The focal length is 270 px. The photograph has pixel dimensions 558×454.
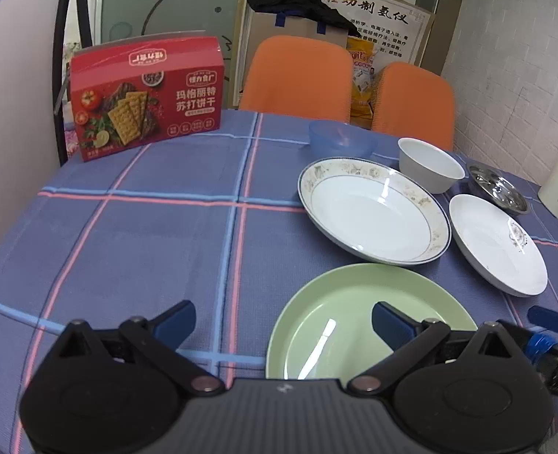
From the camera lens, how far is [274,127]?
452 millimetres

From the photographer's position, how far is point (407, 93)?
2.780 feet

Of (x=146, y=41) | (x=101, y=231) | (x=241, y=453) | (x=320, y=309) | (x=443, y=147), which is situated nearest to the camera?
(x=241, y=453)

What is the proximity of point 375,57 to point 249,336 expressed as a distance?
1.432 metres

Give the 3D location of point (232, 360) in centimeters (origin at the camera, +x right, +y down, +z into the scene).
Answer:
(-3.1, 8.7, 16.4)

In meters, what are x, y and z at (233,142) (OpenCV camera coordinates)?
(-0.067, -0.125, 0.390)

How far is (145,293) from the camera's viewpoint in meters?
0.191

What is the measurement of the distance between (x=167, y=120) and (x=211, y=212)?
192 millimetres

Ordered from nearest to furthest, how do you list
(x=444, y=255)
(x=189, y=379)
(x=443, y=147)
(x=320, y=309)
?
(x=189, y=379)
(x=320, y=309)
(x=444, y=255)
(x=443, y=147)

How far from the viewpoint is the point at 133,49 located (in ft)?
0.926

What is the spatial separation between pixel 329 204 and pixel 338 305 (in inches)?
4.99

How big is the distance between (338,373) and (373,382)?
12.1 cm

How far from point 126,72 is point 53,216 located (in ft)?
0.672

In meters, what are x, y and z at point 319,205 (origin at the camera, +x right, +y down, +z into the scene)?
(0.042, -0.022, 0.286)

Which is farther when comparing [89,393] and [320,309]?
[320,309]

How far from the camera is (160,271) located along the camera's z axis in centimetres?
20.9

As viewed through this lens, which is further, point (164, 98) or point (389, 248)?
point (164, 98)

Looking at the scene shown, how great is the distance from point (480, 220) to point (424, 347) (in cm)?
34.7

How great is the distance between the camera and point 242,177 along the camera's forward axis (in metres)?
0.322

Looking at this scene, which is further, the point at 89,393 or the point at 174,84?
the point at 174,84

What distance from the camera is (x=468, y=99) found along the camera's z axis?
3.064 feet

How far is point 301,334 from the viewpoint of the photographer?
0.594ft

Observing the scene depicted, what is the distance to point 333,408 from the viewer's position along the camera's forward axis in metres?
0.050
